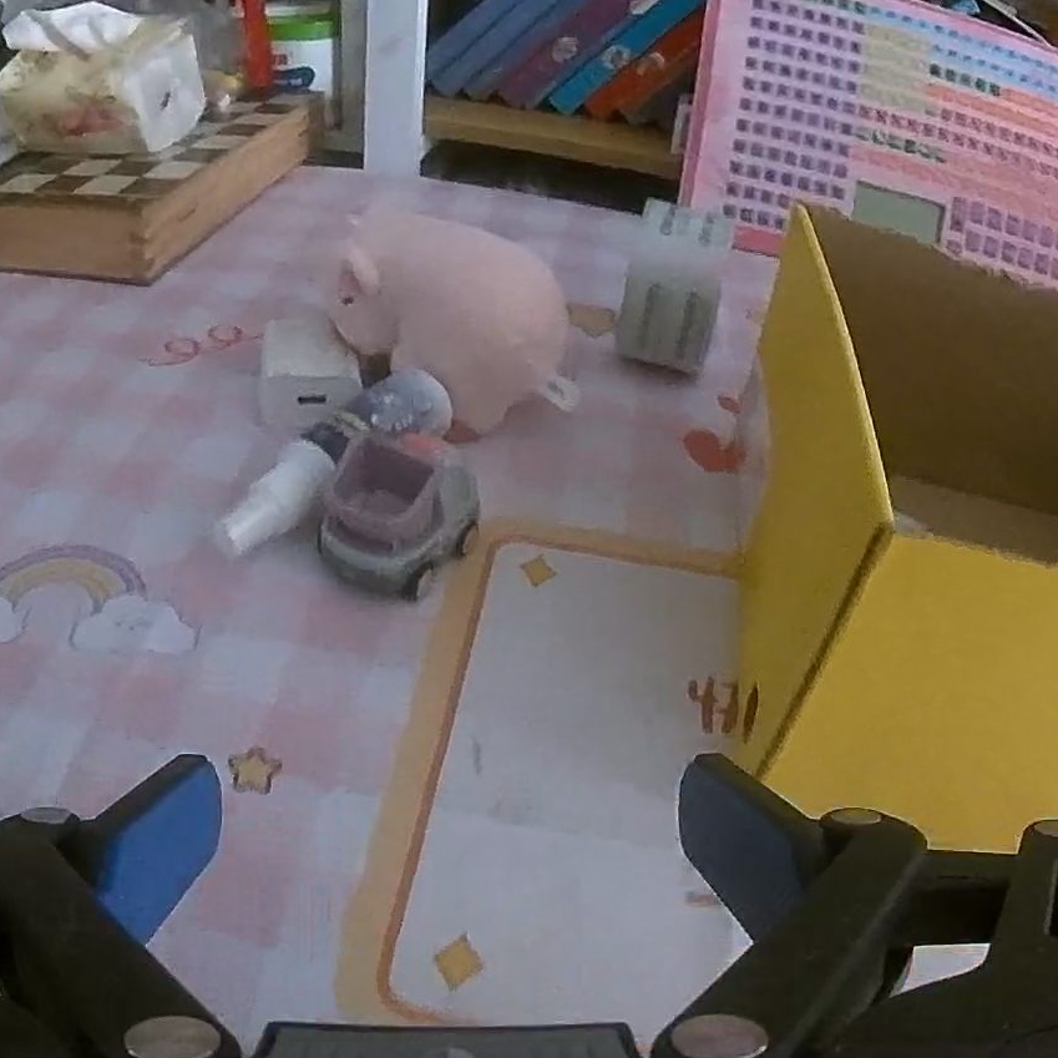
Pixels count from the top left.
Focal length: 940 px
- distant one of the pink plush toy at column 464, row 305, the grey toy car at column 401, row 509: pink plush toy
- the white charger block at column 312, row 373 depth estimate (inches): 15
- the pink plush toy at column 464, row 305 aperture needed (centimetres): 7
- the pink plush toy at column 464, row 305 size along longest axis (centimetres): 10
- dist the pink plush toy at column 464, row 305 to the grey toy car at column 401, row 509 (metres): 0.10
